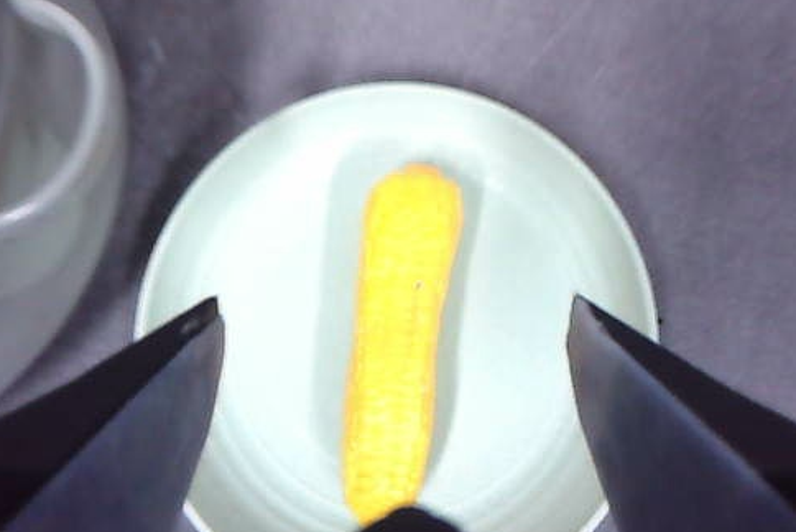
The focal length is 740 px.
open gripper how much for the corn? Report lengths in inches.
Maybe 1.2 in.
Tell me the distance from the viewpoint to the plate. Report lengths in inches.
Close to 12.4 in.
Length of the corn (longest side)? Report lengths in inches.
Best guess, 5.2 in.
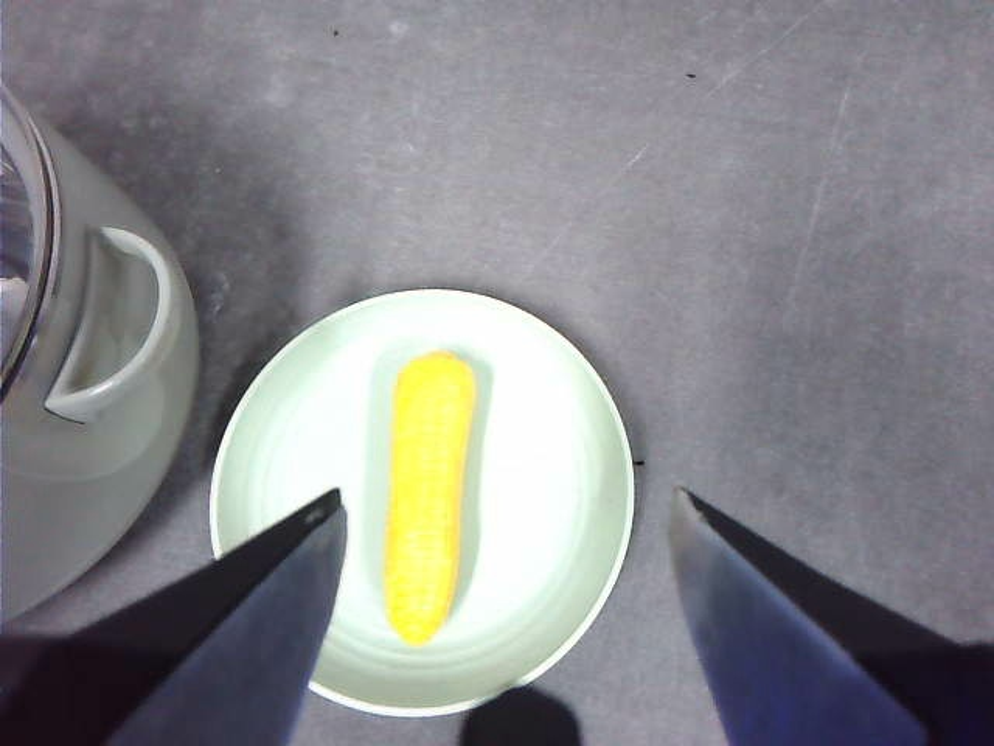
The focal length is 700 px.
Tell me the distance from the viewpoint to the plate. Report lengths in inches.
Close to 13.9 in.
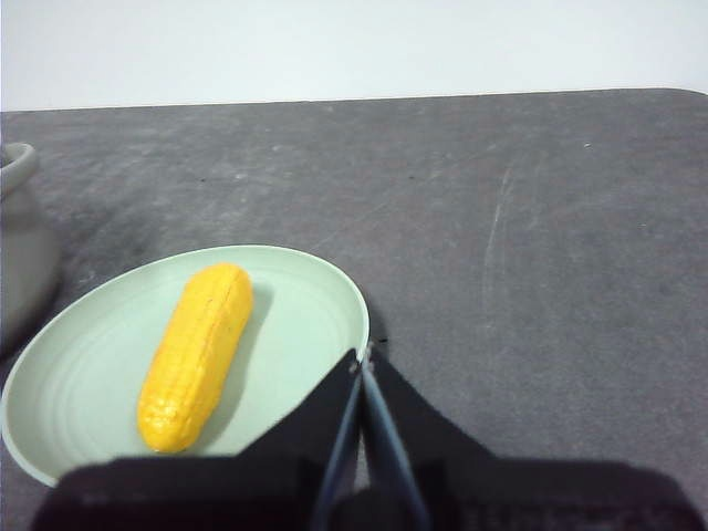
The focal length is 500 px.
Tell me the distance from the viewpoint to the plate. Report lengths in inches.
Close to 11.5 in.
